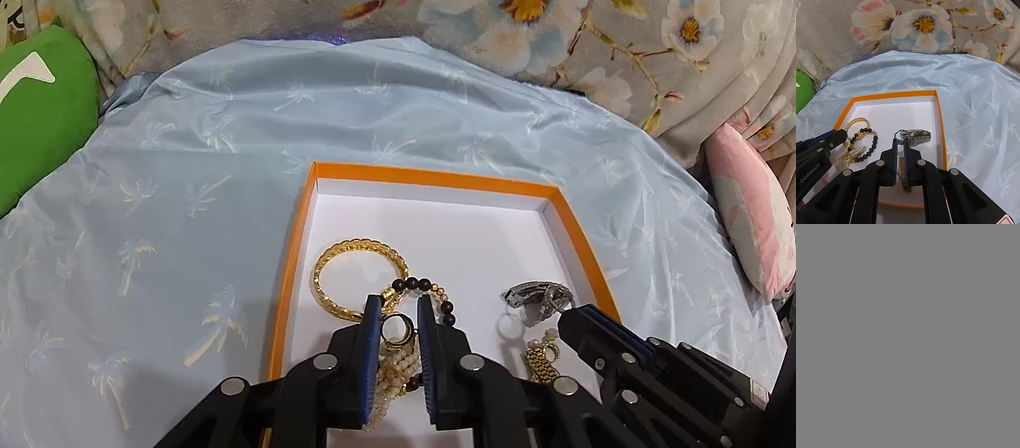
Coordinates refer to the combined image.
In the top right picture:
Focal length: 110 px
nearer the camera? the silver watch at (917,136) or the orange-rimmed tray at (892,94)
the silver watch
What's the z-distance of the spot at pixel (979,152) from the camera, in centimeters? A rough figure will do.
13 cm
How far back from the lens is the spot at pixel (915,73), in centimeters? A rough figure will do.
28 cm
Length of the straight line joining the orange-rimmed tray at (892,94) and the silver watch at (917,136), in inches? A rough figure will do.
4 in
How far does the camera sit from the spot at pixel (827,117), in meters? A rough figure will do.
0.26 m
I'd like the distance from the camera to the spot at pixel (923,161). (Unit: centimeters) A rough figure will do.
8 cm
